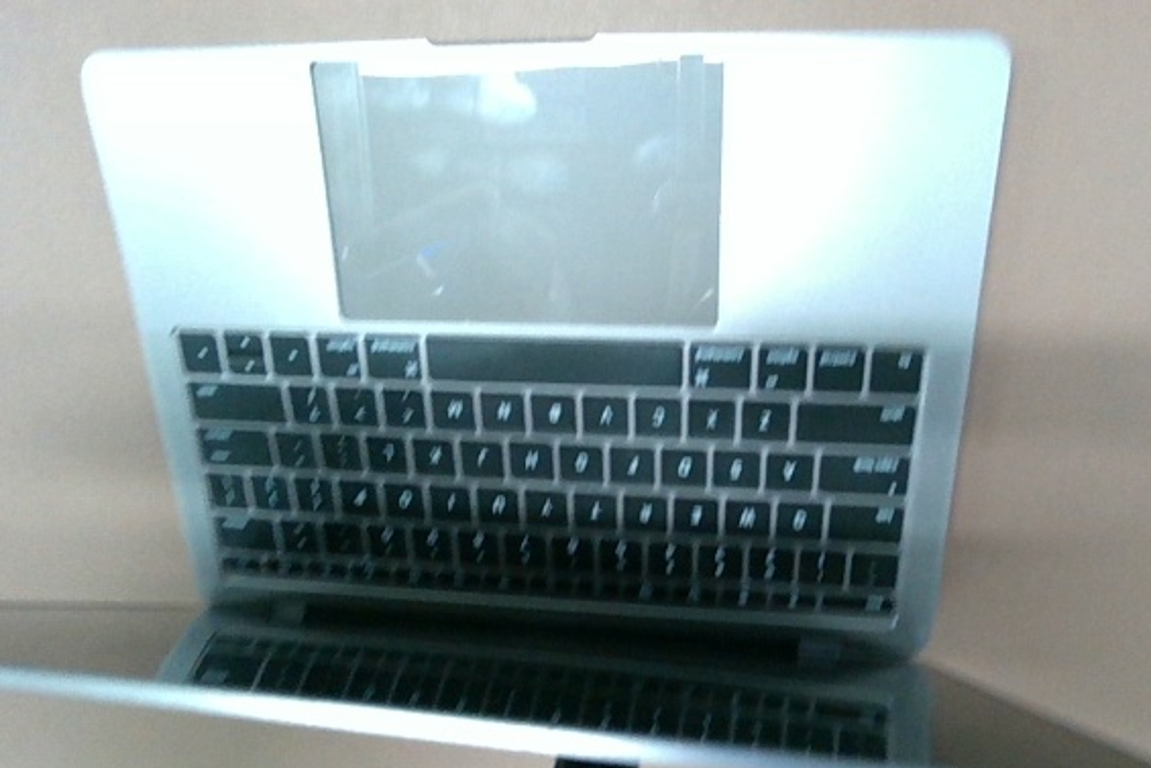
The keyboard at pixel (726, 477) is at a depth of twenty-nine centimetres.
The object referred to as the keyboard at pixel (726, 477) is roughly twenty-seven centimetres long.
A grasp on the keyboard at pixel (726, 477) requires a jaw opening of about ten centimetres.
